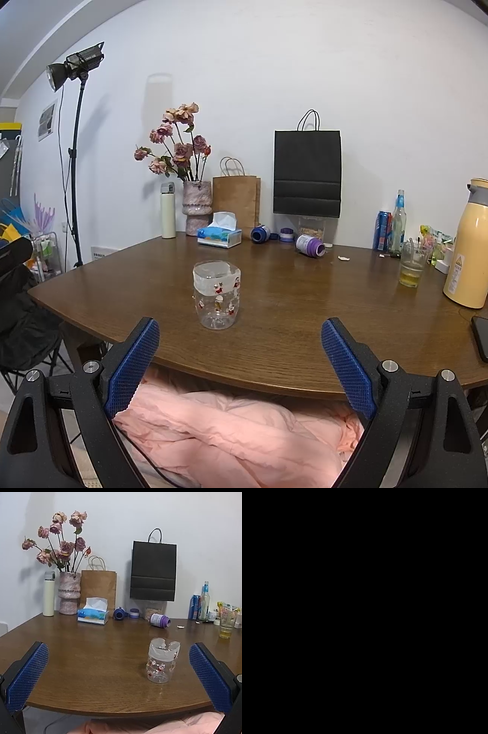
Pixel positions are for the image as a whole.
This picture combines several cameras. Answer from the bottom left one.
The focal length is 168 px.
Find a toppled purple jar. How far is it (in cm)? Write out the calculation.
Pixel: (160, 620)
Edges: (150, 618), (170, 623)
Apparent span = sqrt((170 - 150)**2 + (623 - 618)**2) = 21 px
Actual span ~ 9.8 cm
Depth = focal length * actual span / apparent span = 168 * 9.8 / 21 = 78.4 cm
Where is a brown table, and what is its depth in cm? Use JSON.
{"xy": [92, 666], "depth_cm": 37.8}
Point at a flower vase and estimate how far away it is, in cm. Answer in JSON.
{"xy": [69, 597], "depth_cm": 86.8}
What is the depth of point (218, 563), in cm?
100.8
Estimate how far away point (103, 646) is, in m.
0.51
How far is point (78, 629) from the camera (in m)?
0.65
